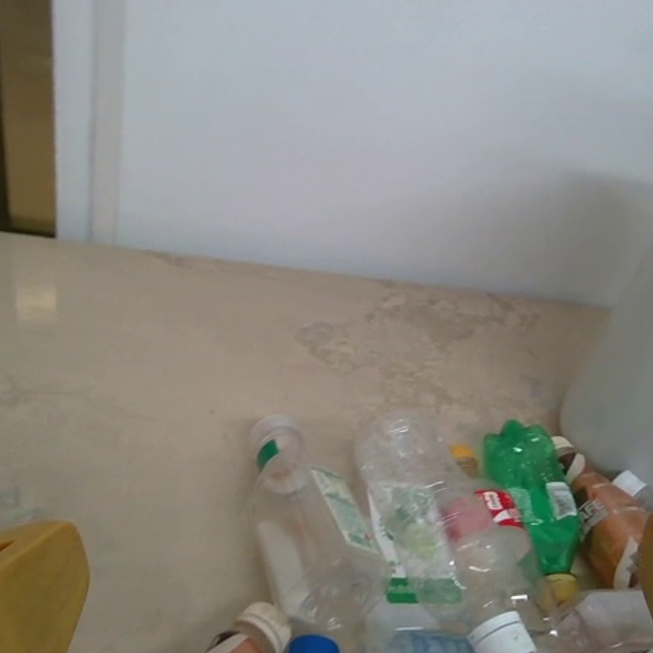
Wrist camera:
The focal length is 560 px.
To move the orange-brown labelled bottle @ (612, 518) away from the middle of the image, do I slide it left or right?
=> right
A rope from the camera is just long enough to reach the orange-brown labelled bottle @ (612, 518). Would it reach the white cap @ (502, 643) too?
=> yes
Turn the image upside down: which of the white cap @ (502, 643) or the orange-brown labelled bottle @ (612, 518) would now appear lower?
=> the orange-brown labelled bottle
If the camera moved only as far as the white cap @ (502, 643) is away, would it still fall short of the orange-brown labelled bottle @ (612, 518)?
=> yes
Going left to right through the image, is the orange-brown labelled bottle @ (612, 518) the first of the white cap @ (502, 643) and the orange-brown labelled bottle @ (612, 518) you would count?
=> no
Which half of the photo, right or left, would you crop off to get rid of the white cap @ (502, 643)?
=> right
